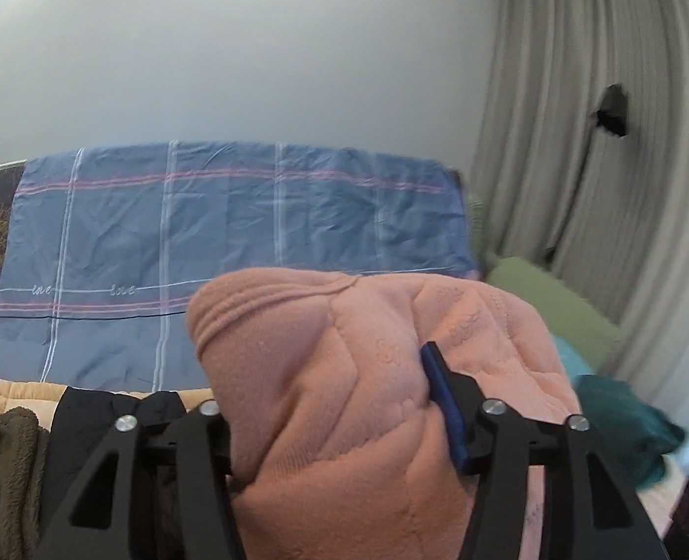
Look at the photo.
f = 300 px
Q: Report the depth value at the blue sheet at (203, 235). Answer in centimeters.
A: 70.0 cm.
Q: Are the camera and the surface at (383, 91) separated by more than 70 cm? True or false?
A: True.
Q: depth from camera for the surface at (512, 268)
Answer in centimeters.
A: 102.4 cm.
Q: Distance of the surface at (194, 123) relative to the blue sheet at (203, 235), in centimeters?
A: 38.1 cm.
